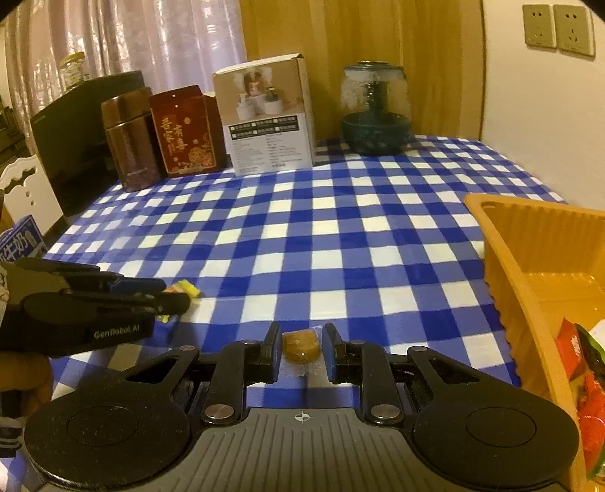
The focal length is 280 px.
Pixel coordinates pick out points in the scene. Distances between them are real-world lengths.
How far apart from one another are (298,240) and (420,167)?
0.26 metres

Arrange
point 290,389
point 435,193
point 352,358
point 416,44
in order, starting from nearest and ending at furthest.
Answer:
1. point 352,358
2. point 290,389
3. point 435,193
4. point 416,44

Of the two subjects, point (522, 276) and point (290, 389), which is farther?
point (290, 389)

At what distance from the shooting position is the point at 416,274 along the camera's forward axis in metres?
0.23

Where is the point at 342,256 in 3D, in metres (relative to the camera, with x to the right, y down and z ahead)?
(0.039, -0.005, 0.260)

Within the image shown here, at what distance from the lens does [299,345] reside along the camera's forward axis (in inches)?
4.95

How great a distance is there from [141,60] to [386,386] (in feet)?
5.47

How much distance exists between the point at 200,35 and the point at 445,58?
46.18 inches

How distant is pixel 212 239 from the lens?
0.31m

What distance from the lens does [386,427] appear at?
53mm

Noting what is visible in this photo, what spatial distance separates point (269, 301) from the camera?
0.23 m

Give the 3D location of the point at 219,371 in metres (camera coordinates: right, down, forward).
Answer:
(-0.023, 0.031, 0.074)

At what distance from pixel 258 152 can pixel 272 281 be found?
26.7cm

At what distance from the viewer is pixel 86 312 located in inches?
4.67

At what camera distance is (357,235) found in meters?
0.28

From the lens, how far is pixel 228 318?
21.9 centimetres

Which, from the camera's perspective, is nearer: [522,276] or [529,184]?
[522,276]

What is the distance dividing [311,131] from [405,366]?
424 millimetres

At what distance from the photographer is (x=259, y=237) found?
0.30 metres

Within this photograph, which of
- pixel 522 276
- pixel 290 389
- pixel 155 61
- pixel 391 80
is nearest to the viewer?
pixel 522 276

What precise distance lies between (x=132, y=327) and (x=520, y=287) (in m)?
0.22

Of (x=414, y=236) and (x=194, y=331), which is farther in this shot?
(x=414, y=236)

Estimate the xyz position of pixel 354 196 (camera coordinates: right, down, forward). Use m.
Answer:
(0.069, -0.084, 0.349)
